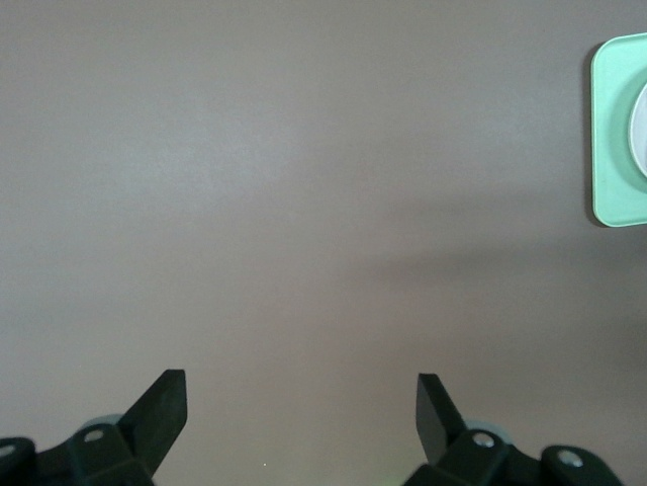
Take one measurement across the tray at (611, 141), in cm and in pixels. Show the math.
Physical span ≈ 26.5 cm
Edges: (618, 36), (618, 226)
Apparent span = 226 − 36 = 190 px
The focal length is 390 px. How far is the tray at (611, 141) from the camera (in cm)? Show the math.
Distance = focal length × physical span / apparent span = 390 × 26.5 / 190 = 54.4 cm
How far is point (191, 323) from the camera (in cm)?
61.1
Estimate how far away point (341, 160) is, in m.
0.57
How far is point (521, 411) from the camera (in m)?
0.63
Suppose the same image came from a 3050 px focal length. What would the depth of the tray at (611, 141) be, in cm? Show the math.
Distance = focal length × physical span / apparent span = 3050 × 26.5 / 190 = 425.4 cm
